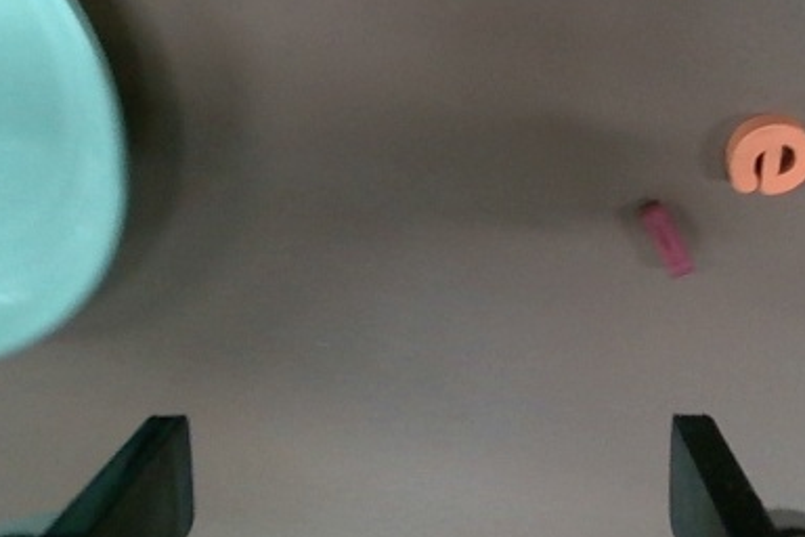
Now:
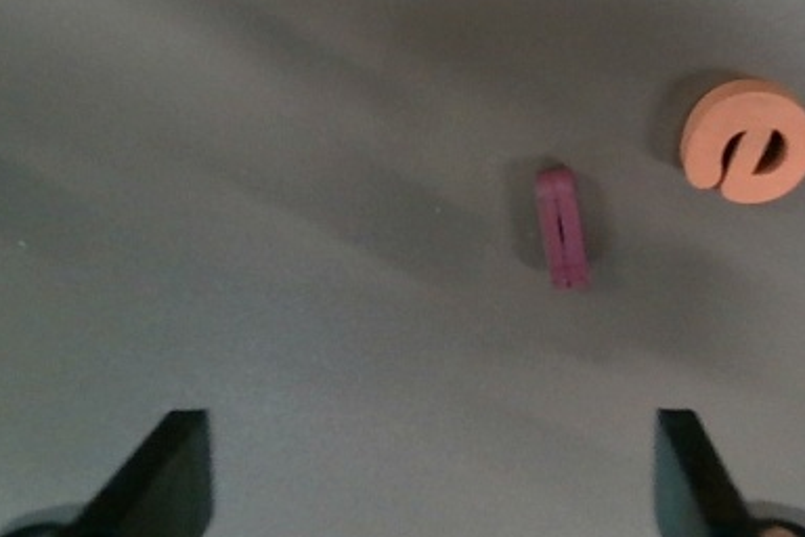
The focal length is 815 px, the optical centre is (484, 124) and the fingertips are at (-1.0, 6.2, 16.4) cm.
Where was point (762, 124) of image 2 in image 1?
[774, 144]
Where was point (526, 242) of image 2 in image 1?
[644, 253]
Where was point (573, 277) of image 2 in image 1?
[683, 270]
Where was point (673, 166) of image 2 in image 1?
[726, 182]
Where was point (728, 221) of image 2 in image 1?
[772, 205]
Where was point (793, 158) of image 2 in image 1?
[801, 159]
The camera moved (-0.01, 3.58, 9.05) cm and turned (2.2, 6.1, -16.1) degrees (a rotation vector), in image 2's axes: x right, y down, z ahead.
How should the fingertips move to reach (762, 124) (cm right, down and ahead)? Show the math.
Same point in image 1: (774, 144)
Lens distortion: small
Without the rotation = (774, 144) rotated by (-2.2, -6.1, 16.1) degrees = (661, 240)
Parallax in y = 240 - 124 = 116 px
Pixels from centre = 240 - 124 = 116 px
Depth = (focal length * move down - pixels from centre * move ahead) / parallax = (815 * 3.58 - 116 * 9.05) / 116 = (2917.7 - 1049.8) / 116 = 1867.9 / 116 = 16.1 cm
Right of the camera = (x - centre x) * depth / focal length = (762 - 484) * 16.1 / 815 = 5.5 cm
Down from the camera = (y - centre y) * depth / focal length = (124 - 124) * 16.1 / 815 = 0.0 cm
From the fingertips = (right, down, depth) - fingertips = (5.5, 0.0, 16.1) - (-1.0, 6.2, 16.4) = (6.5, -6.2, -0.3) cm
Between the fingers? no
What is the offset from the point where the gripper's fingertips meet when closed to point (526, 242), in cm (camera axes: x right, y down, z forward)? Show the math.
Same point in image 1: (644, 253)
Lens distortion: small
Without the rotation = (644, 253) rotated by (-2.2, -6.1, 16.1) degrees = (511, 310)
Parallax in y = 310 - 242 = 68 px
Pixels from centre = 310 - 124 = 186 px
Depth = (focal length * move down - pixels from centre * move ahead) / parallax = (815 * 3.58 - 186 * 9.05) / 68 = (2917.7 - 1683.3) / 68 = 1234.4 / 68 = 18.2 cm
Right of the camera = (x - centre x) * depth / focal length = (526 - 484) * 18.2 / 815 = 0.9 cm
Down from the camera = (y - centre y) * depth / focal length = (242 - 124) * 18.2 / 815 = 2.6 cm
From the fingertips = (right, down, depth) - fingertips = (0.9, 2.6, 18.2) - (-1.0, 6.2, 16.4) = (1.9, -3.6, 1.8) cm
Between the fingers? no
